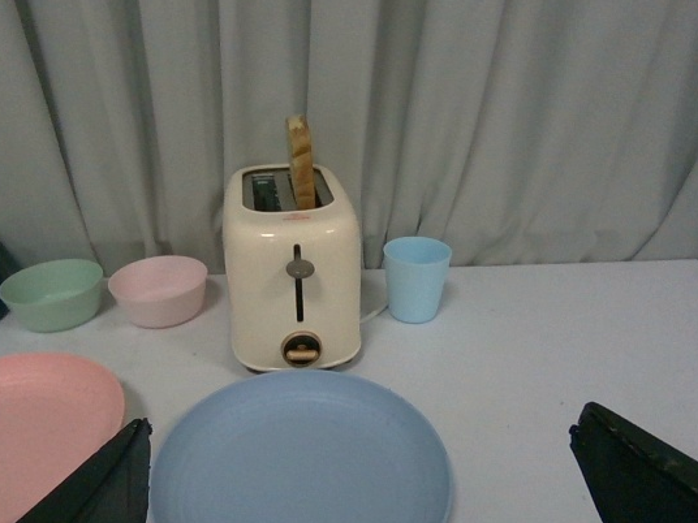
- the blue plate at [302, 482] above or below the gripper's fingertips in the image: below
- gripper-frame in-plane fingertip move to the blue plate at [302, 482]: left: 0.006 m / down: 0.256 m
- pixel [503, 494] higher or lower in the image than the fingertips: lower
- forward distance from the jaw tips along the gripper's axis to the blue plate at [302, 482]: 0.208 m
